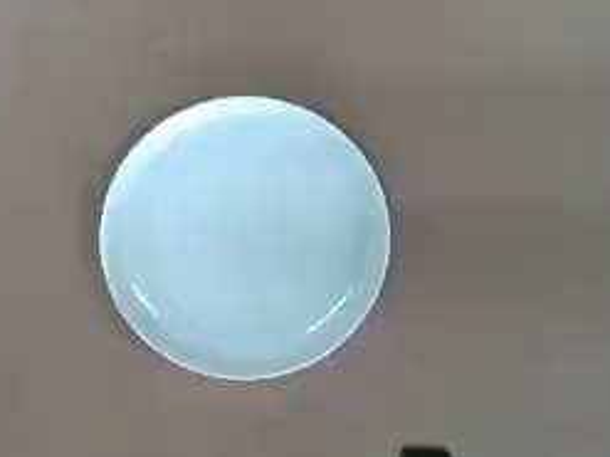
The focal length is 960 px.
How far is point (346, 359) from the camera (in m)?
0.64
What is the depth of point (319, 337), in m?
0.62
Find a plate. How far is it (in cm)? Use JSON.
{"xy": [243, 240], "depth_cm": 62.1}
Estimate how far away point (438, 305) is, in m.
0.63
